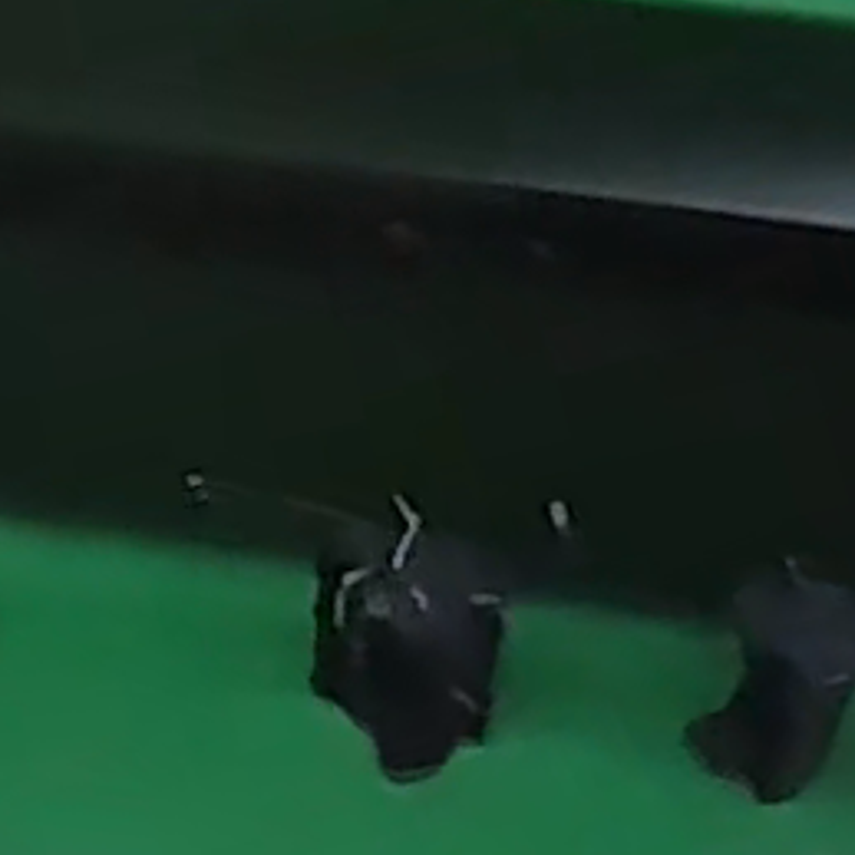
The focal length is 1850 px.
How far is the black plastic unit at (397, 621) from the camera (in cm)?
54.9
